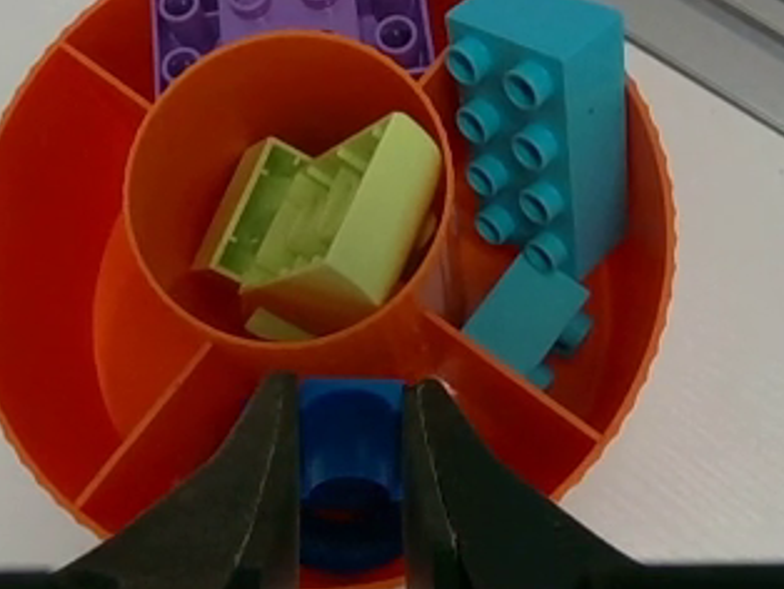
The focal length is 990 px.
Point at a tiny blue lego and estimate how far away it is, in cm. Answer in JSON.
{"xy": [535, 58], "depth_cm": 19.1}
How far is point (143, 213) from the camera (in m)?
0.189
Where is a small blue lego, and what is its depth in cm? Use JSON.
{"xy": [530, 318], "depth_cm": 22.8}
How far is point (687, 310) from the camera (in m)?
0.285
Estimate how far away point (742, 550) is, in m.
0.264
